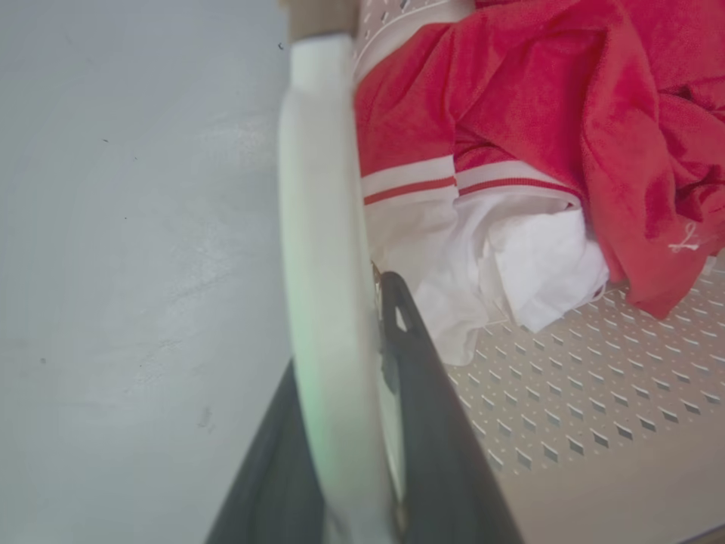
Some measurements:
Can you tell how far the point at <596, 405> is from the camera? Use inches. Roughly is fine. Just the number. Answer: 7
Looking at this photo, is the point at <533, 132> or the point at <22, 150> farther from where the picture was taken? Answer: point at <22, 150>
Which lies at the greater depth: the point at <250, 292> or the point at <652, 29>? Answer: point at <250, 292>
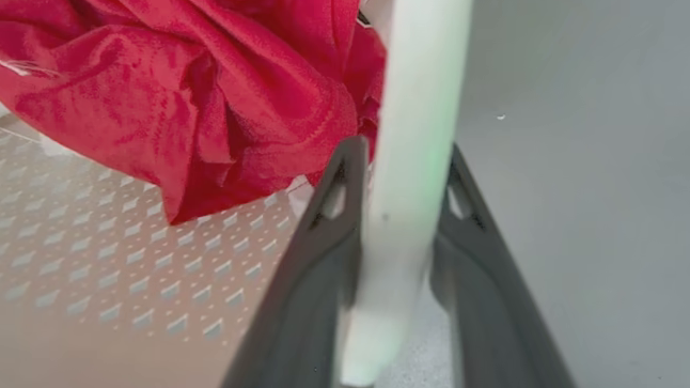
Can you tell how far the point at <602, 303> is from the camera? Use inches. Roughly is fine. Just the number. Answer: 11
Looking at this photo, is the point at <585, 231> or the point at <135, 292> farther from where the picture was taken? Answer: point at <585, 231>
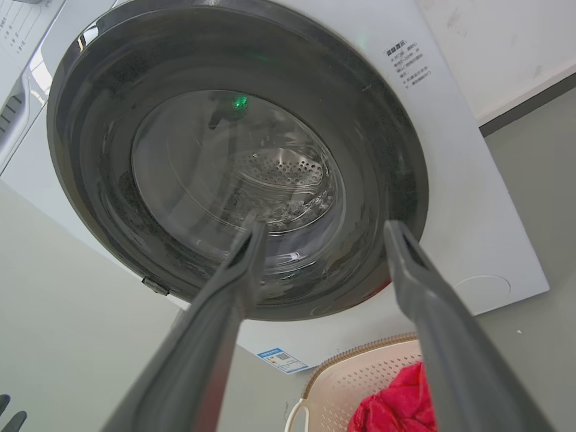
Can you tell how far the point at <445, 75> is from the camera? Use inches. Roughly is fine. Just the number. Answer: 11
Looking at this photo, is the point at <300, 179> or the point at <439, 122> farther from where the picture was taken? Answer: point at <300, 179>
